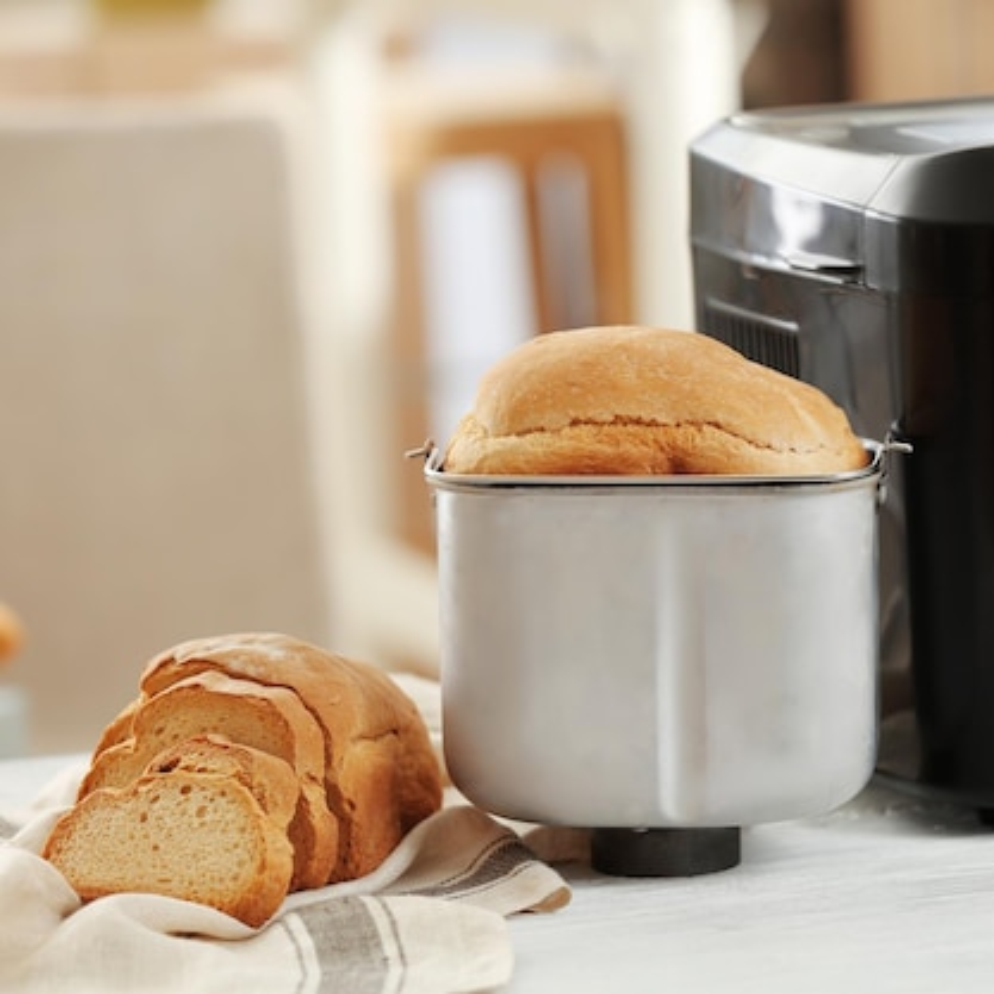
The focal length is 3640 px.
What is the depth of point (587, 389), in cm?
128.8
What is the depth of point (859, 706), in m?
1.309
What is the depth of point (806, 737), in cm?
129.2
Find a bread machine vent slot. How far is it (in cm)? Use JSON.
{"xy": [754, 337], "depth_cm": 149.4}
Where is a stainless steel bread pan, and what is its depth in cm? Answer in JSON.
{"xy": [659, 644], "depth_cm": 127.3}
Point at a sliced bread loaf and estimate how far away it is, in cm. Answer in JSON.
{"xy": [349, 732], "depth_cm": 130.4}
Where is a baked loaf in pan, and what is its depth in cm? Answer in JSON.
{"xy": [644, 413], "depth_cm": 128.5}
